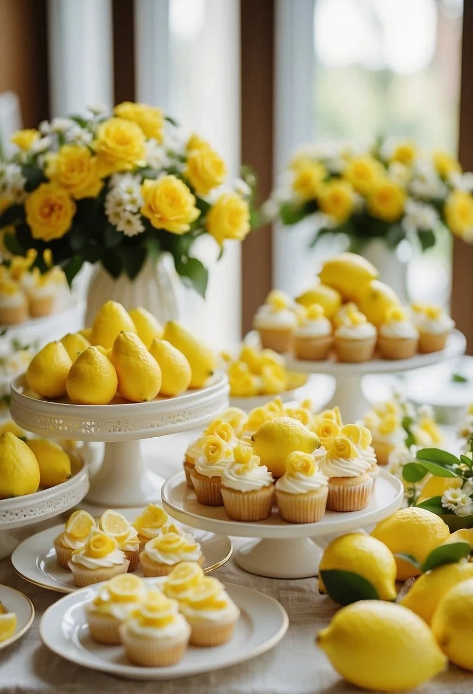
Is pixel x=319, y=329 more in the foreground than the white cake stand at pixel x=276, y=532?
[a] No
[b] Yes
a
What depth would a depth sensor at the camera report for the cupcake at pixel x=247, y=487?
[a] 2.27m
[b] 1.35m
b
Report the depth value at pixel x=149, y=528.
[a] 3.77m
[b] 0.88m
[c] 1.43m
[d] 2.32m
c
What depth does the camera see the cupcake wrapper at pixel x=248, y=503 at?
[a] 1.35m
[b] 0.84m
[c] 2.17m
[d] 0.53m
a
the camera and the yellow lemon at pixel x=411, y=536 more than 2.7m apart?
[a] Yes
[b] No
b
